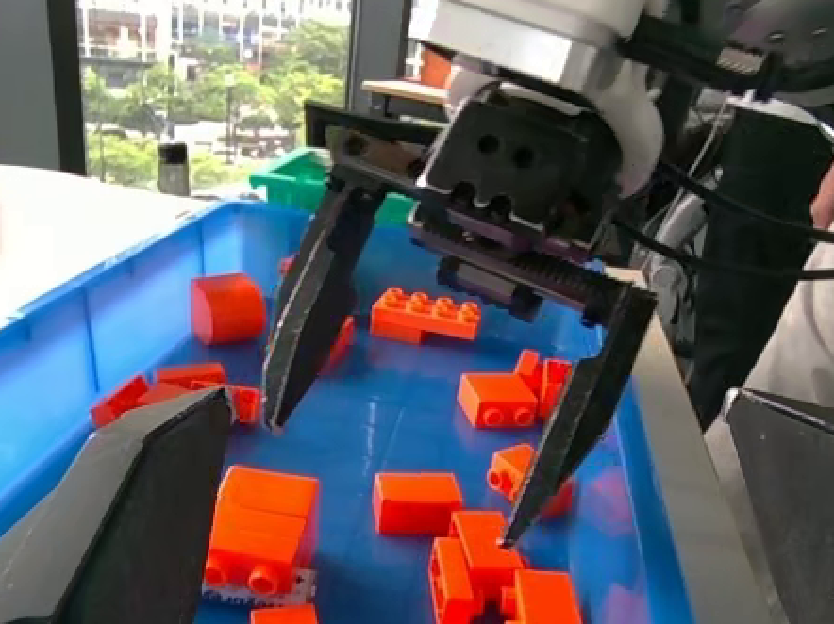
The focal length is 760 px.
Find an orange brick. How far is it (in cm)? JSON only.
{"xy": [493, 398], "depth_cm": 36.1}
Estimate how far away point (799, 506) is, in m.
0.087
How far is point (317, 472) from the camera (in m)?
0.310
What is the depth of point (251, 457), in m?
0.314
